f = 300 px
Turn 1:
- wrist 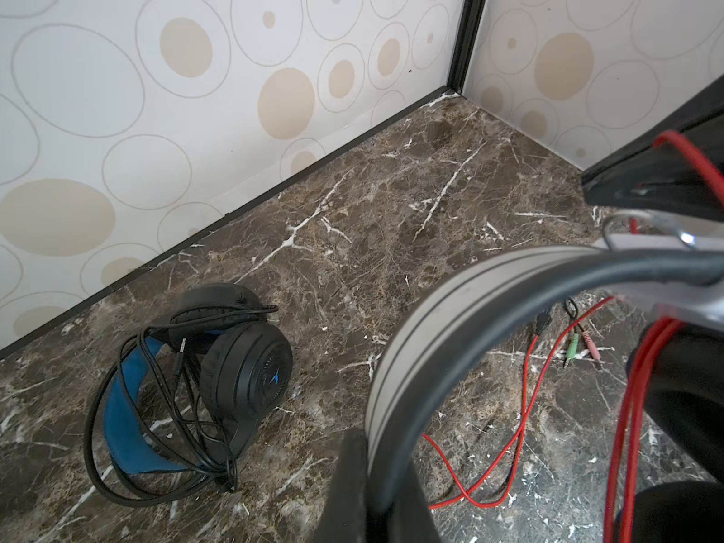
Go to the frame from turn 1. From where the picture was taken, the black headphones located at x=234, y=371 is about 29.4cm away.
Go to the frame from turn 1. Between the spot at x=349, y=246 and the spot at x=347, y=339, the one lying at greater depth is the spot at x=349, y=246.
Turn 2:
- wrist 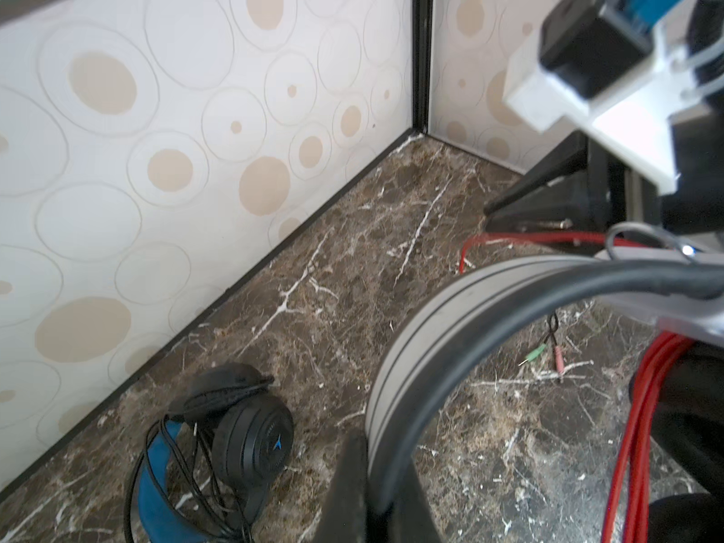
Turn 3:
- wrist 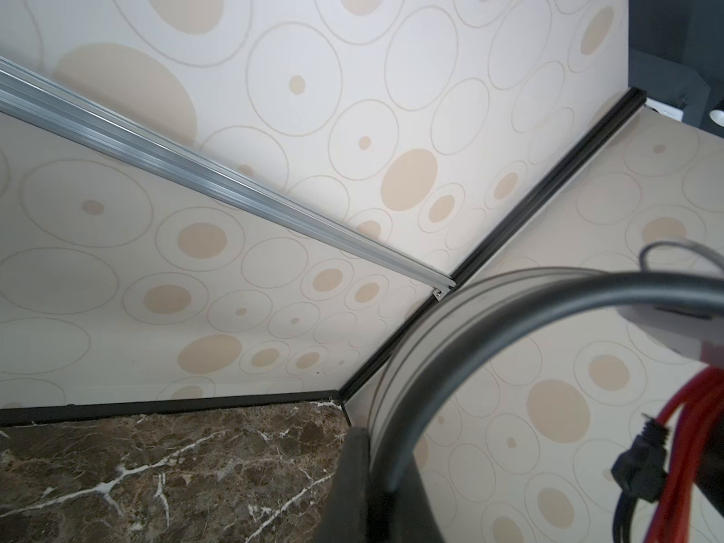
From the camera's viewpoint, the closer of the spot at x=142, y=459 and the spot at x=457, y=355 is the spot at x=457, y=355.
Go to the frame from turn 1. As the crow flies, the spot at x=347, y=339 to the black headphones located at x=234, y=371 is 15.2cm.
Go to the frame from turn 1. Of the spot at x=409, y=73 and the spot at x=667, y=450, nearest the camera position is the spot at x=667, y=450.
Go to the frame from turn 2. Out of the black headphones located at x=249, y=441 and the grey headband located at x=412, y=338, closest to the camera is the grey headband.
